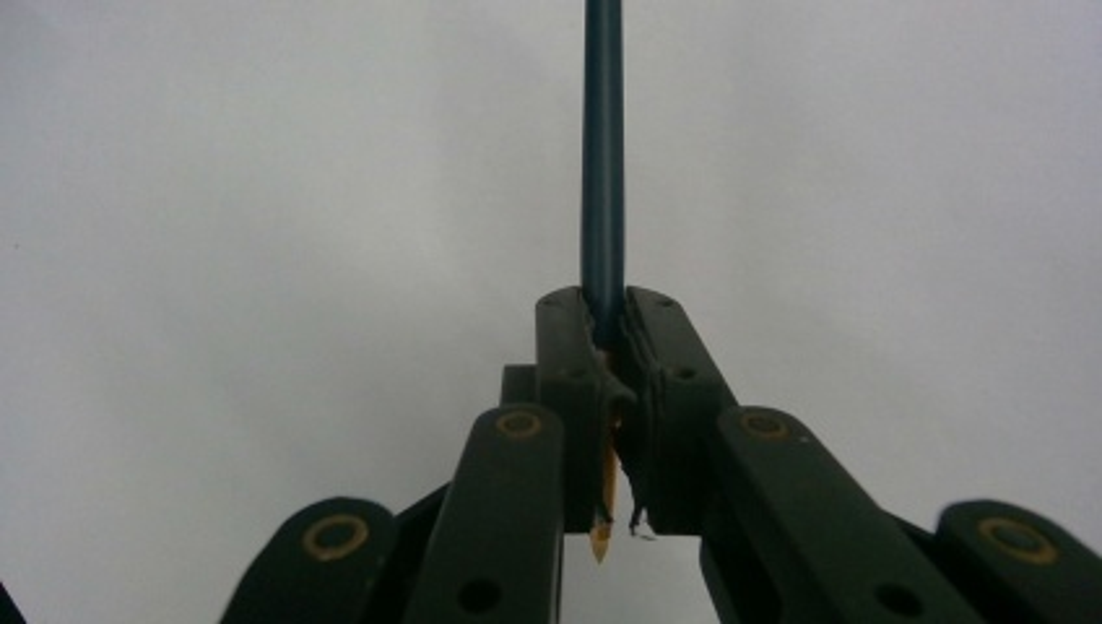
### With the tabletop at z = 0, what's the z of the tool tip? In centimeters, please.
5.4 centimetres

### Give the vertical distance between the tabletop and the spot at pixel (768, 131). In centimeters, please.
0.0 centimetres

